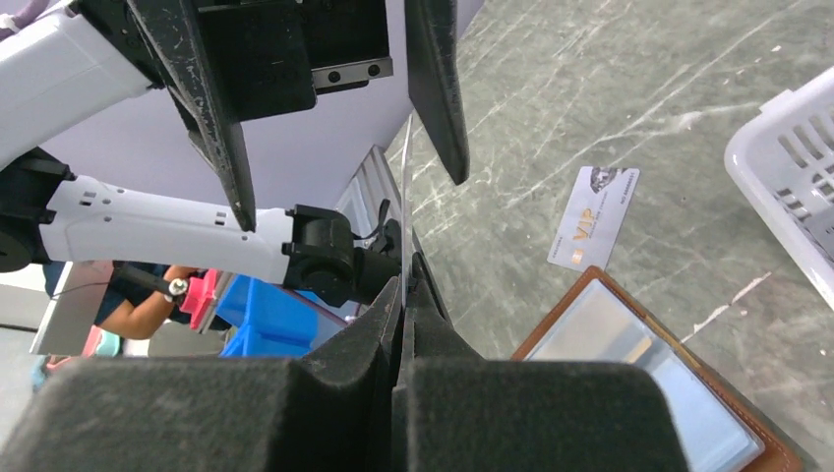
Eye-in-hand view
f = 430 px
* **the thin grey-white credit card at column 603, row 187/the white slotted basket farther from lens:** thin grey-white credit card
* **the thin grey-white credit card at column 603, row 187 max extent (millimeters):** 84
